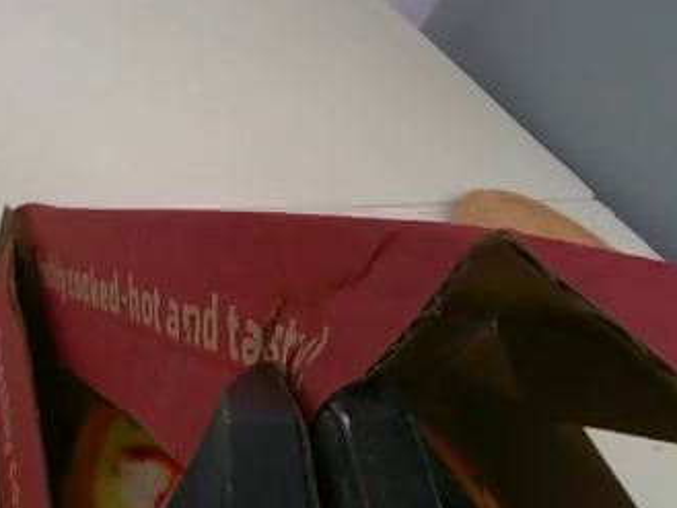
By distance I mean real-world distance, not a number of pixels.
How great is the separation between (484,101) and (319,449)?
775 millimetres

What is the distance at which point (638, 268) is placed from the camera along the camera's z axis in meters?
0.077

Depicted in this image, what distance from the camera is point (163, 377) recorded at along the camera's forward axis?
0.432ft

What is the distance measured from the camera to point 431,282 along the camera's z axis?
76 mm

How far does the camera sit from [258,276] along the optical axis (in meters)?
0.106

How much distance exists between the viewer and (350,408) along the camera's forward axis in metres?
0.075

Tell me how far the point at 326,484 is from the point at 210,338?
0.166ft

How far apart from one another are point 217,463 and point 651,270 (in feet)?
0.139

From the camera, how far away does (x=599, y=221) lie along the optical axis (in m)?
0.720

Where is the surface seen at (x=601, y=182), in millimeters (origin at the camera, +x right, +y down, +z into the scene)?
(227, -61, 758)

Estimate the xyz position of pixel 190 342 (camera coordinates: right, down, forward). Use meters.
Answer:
(-0.023, 0.014, 0.123)

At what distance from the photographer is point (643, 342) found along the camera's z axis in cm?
7.1

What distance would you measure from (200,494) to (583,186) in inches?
29.23

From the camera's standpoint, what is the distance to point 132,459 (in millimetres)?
203

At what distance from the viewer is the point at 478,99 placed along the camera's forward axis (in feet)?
2.665

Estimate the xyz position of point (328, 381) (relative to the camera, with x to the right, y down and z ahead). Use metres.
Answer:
(-0.001, 0.013, 0.082)
